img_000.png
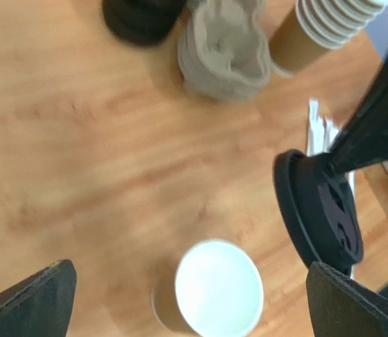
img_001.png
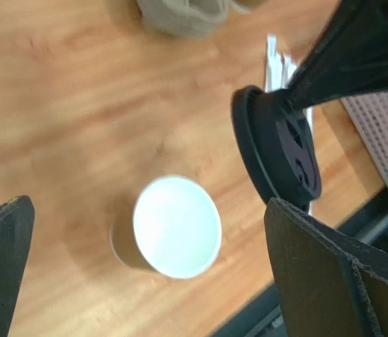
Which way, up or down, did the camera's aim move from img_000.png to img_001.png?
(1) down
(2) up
1
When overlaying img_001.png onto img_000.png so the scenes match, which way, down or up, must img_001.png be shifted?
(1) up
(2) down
2
